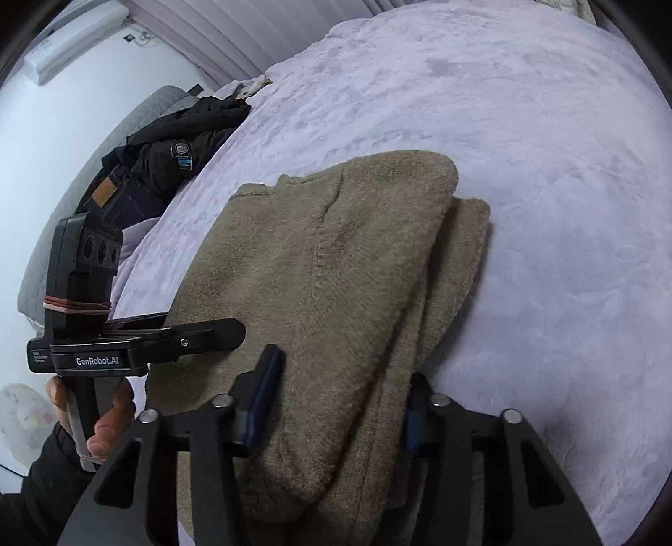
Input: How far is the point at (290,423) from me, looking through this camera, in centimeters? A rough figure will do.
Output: Its depth is about 9 cm.
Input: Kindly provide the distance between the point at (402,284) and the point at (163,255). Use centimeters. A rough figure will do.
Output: Best guess: 50 cm.
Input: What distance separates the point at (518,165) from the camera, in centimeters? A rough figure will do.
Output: The point at (518,165) sits about 11 cm away.
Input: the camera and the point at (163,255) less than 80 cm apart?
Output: Yes.
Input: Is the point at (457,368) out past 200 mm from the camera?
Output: No.
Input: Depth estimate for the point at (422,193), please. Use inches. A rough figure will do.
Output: 4 in or so.
